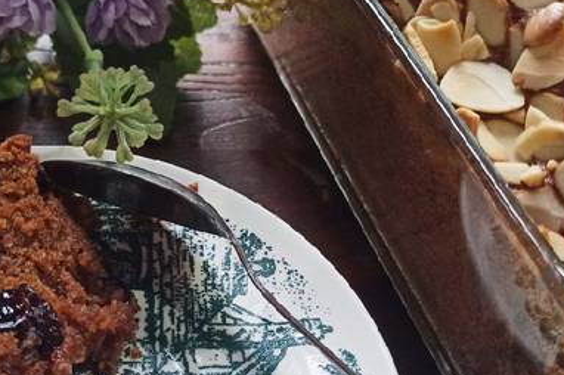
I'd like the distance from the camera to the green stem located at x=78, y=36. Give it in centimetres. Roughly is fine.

41 cm.

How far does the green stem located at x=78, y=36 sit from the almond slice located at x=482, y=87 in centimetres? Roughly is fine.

12 cm.

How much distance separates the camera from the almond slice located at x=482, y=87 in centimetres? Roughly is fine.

36 cm.

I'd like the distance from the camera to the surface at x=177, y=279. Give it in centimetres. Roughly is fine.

37 cm.

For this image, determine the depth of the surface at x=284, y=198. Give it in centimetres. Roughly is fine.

42 cm.

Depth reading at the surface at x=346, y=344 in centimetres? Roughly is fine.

36 cm.

